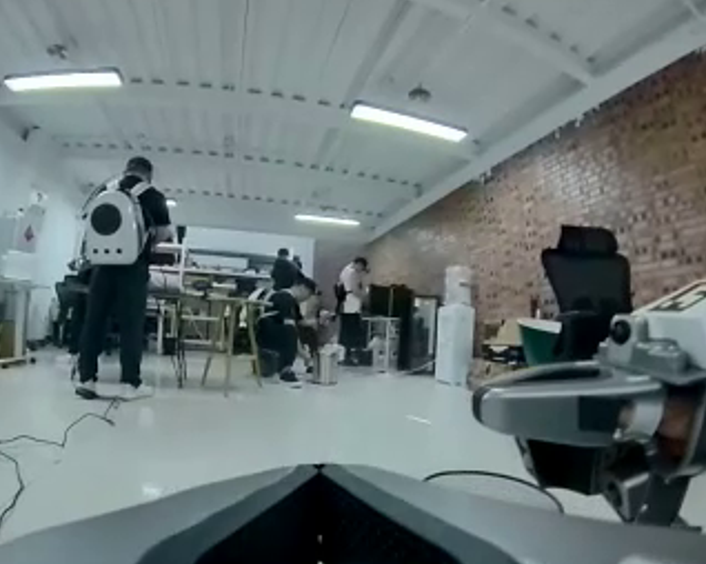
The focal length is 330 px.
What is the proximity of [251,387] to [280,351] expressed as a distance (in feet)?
1.721

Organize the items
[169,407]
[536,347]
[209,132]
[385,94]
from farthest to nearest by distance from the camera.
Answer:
1. [209,132]
2. [385,94]
3. [536,347]
4. [169,407]

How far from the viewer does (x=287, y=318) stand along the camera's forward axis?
3107 mm

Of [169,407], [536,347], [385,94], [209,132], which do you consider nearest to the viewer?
[169,407]

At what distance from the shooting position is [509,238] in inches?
132.24

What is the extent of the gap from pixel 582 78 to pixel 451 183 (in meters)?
2.156

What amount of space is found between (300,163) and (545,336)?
155.74 inches

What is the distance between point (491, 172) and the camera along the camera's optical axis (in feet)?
12.137

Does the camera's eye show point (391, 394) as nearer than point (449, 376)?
Yes

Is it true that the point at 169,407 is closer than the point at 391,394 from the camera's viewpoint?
Yes

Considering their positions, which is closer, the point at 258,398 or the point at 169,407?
the point at 169,407

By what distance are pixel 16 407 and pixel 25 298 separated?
183.8 cm

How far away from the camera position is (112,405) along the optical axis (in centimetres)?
157.9

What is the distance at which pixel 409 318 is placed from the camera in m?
4.541

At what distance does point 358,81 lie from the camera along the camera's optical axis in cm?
306.6

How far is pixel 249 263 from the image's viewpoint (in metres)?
5.539

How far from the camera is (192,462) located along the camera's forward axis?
3.385 ft

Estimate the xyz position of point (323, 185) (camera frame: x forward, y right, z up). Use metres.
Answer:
(5.265, -0.465, 1.551)

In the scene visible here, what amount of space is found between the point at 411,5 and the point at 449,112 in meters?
1.415

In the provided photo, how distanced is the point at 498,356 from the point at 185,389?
260.8 centimetres

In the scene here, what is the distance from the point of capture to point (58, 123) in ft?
10.513

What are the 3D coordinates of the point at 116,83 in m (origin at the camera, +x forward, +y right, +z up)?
(2.262, -1.967, 1.754)

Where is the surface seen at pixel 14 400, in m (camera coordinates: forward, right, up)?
(1.265, -1.879, -0.636)
